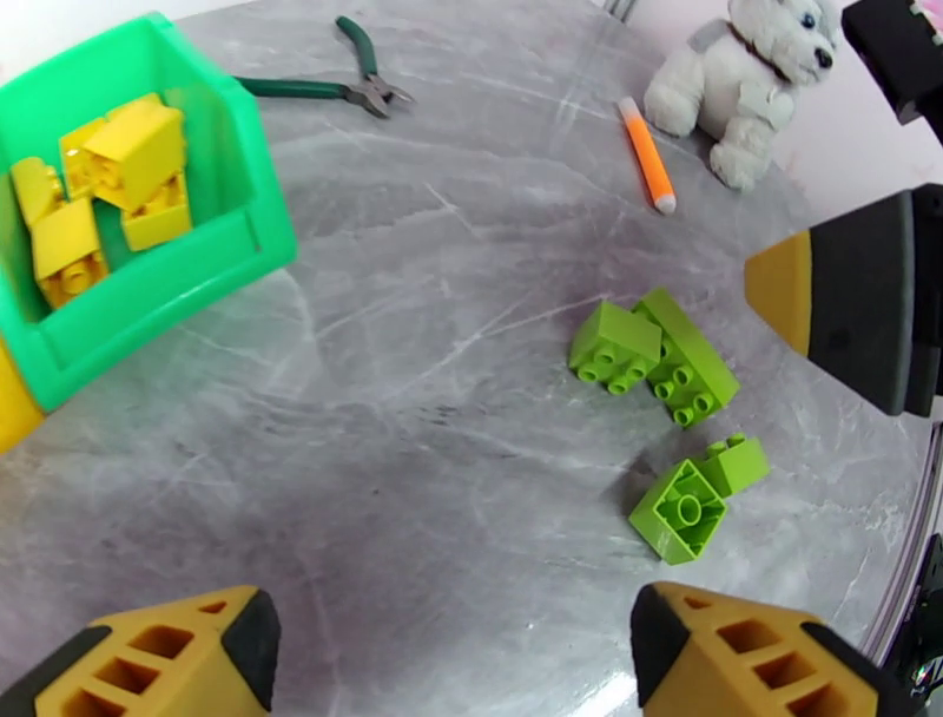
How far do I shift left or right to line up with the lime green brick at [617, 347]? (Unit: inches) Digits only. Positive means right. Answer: +2.5
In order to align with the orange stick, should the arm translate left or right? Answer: right
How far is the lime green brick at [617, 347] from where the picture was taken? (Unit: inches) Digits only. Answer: 7.8
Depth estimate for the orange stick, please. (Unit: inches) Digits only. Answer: 12.1
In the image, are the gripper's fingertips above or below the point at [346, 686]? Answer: above
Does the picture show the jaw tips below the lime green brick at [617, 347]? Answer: yes
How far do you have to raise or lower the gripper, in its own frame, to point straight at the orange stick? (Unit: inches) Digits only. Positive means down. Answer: -2.7
